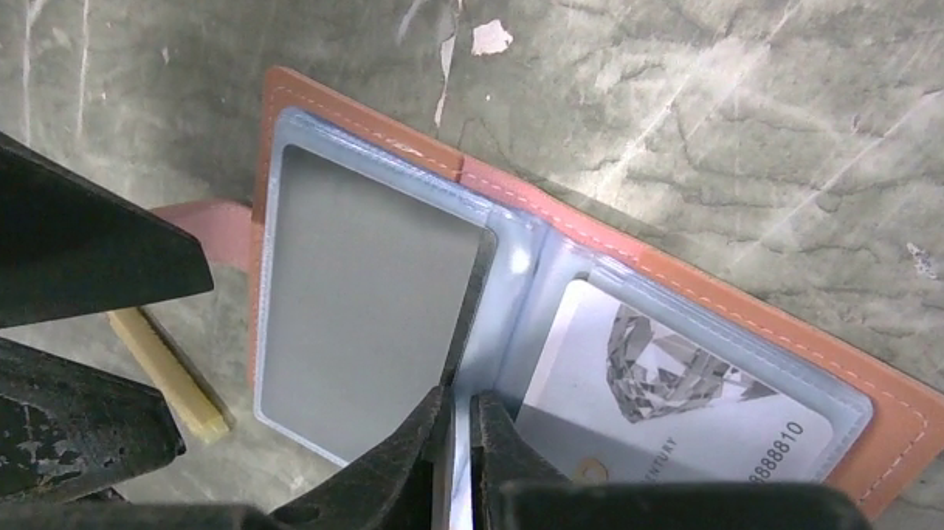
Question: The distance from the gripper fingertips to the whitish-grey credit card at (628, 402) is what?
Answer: Looks like 4 cm.

